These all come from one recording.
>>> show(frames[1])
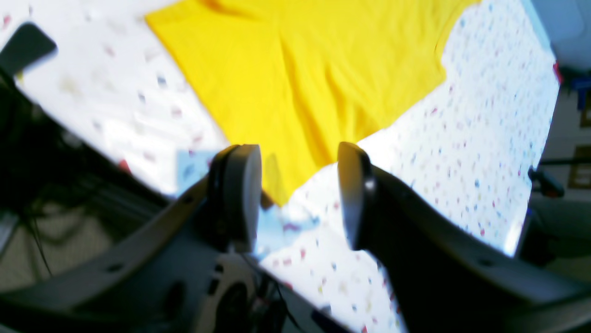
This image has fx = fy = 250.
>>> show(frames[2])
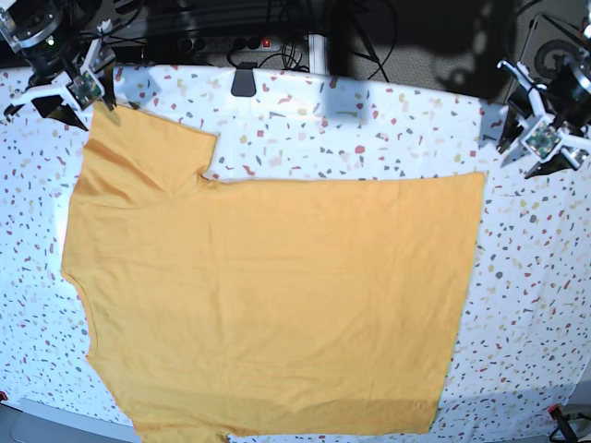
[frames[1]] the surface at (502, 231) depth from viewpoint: 45.2 cm
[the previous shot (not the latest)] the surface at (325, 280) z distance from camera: 28.1 cm
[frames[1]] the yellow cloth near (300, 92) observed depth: 26.1 cm
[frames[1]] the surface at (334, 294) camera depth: 28.7 cm
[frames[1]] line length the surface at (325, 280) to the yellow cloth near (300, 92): 20.5 cm
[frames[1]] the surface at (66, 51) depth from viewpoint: 18.2 cm
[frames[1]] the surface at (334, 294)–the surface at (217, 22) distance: 30.2 cm
